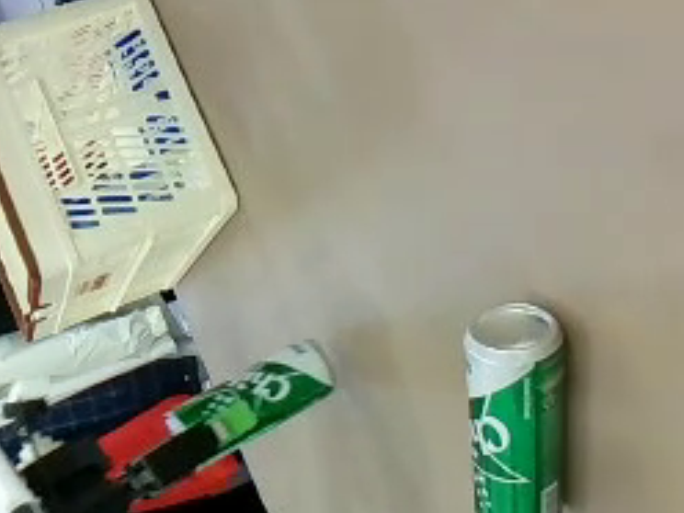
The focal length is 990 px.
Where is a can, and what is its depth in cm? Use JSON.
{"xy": [514, 343], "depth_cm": 51.5}
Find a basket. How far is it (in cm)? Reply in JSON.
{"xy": [89, 164], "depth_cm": 88.0}
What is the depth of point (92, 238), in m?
0.877
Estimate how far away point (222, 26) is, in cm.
78.2
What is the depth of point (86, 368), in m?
2.233
